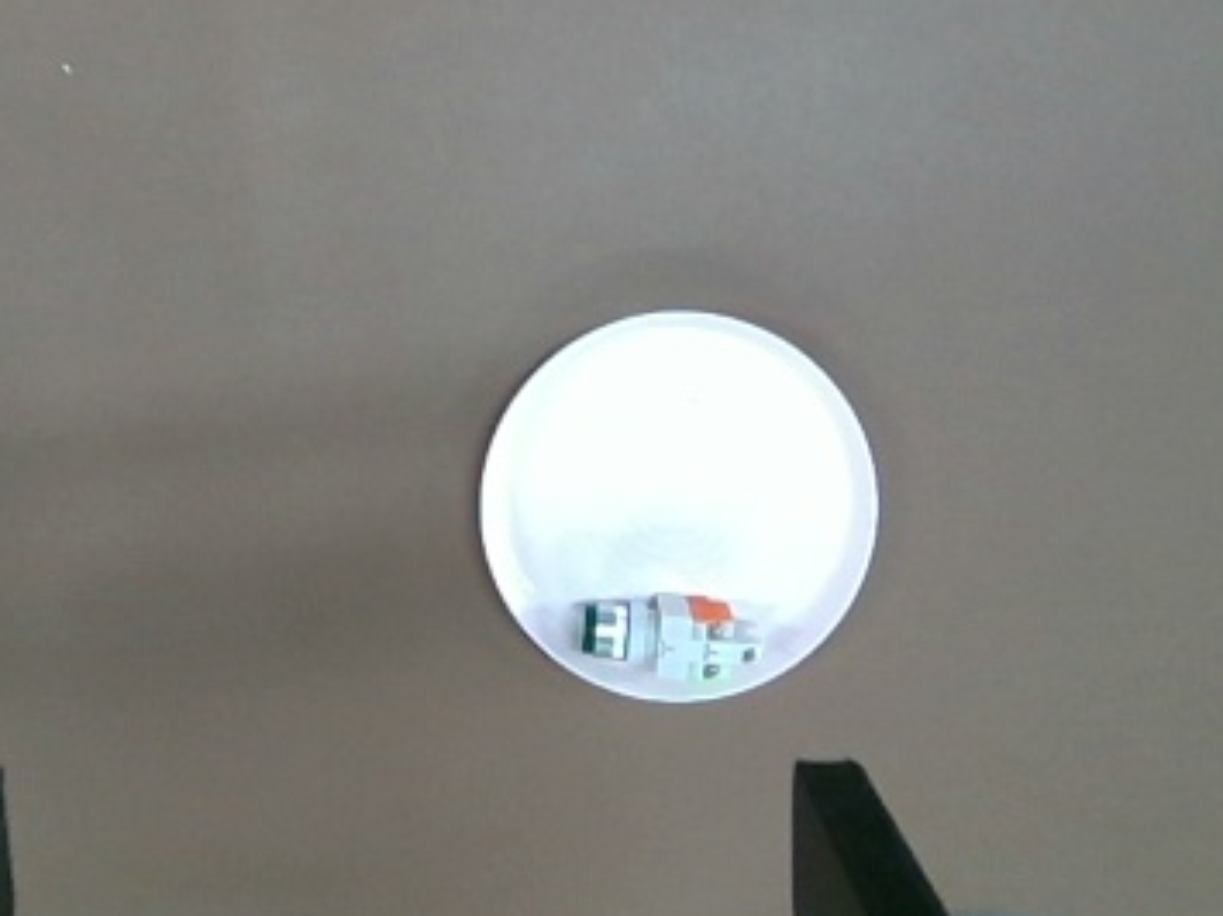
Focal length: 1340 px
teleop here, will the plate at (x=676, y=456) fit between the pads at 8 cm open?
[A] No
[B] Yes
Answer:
A
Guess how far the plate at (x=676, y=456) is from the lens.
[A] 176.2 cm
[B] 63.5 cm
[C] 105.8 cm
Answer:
B
